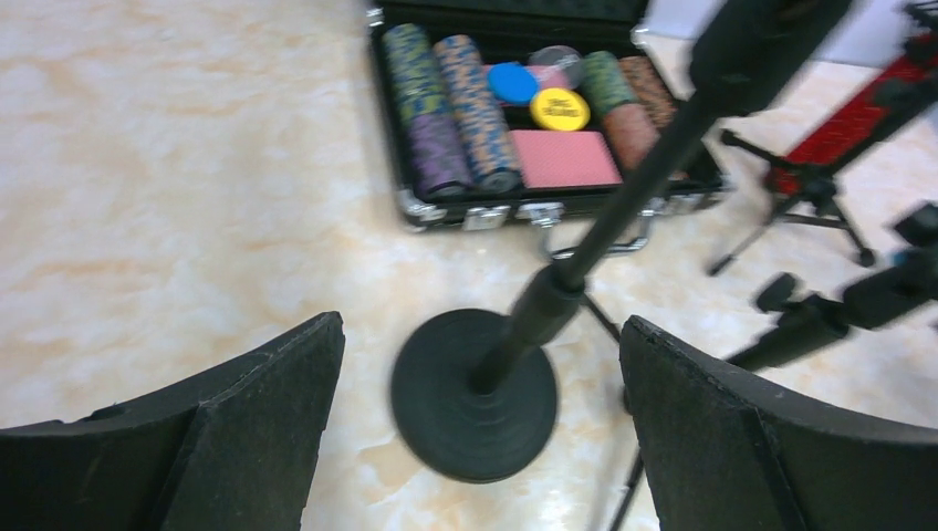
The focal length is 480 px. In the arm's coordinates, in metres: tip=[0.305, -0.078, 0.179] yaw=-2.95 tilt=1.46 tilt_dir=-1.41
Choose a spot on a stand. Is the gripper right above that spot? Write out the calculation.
Stand: pixel (473, 382)
Spot straight below the gripper: (415, 442)
Offset right in the picture ≈ 0.031 m
Offset up in the picture ≈ 0.035 m
Picture right, in the arm's axes = (cos(yaw), sin(yaw)) = (cos(-2.95), sin(-2.95)) = (-0.982, -0.190)
Picture up, in the arm's axes = (-sin(yaw), cos(yaw)) = (0.190, -0.982)
Move = offset right * picture right + offset up * picture up = 0.031 * (-0.982, -0.190) + 0.035 * (0.190, -0.982) = (-0.024, -0.040) m
New position = tip + move = (0.305, -0.078) + (-0.024, -0.040) = (0.281, -0.118) m
Distance to move = sqrt((-0.024)^2 + (-0.040)^2) = 0.047 m
Lined up (within 0.02 m)? 0.047 >= 0.02, so no
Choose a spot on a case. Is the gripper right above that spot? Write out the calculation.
Case: pixel (512, 27)
Spot straight below the gripper: (415, 442)
Offset right in the picture ≈ 0.064 m
Offset up in the picture ≈ 0.390 m
Picture right, in the arm's axes = (cos(yaw), sin(yaw)) = (cos(-2.95), sin(-2.95)) = (-0.982, -0.190)
Picture up, in the arm's axes = (-sin(yaw), cos(yaw)) = (0.190, -0.982)
Move = offset right * picture right + offset up * picture up = 0.064 * (-0.982, -0.190) + 0.390 * (0.190, -0.982) = (0.011, -0.395) m
New position = tip + move = (0.305, -0.078) + (0.011, -0.395) = (0.316, -0.473) m
Distance to move = sqrt(0.011^2 + (-0.395)^2) = 0.395 m
Lined up (within 0.02 m)? 0.395 >= 0.02, so no
